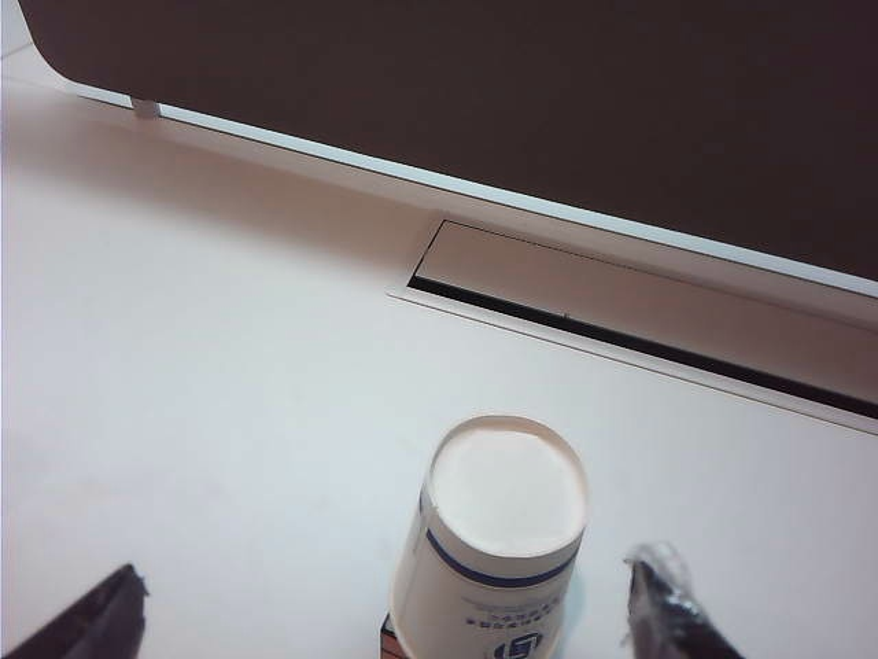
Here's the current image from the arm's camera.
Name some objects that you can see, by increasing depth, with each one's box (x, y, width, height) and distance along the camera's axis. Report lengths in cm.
- white paper cup: [390, 416, 199, 243], 18.7 cm
- dark desk partition panel: [22, 0, 856, 280], 44.2 cm

